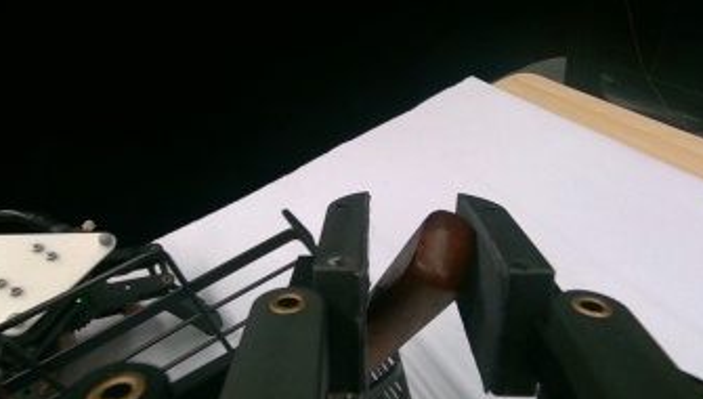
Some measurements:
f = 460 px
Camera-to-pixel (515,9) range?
Around 1.272 metres
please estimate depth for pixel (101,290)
Around 0.272 metres
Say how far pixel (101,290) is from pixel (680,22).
Around 1.499 metres
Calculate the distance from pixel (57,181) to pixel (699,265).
Around 1.006 metres
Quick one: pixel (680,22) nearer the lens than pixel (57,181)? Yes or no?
No
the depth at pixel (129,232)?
Around 1.017 metres
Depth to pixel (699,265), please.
Around 0.279 metres
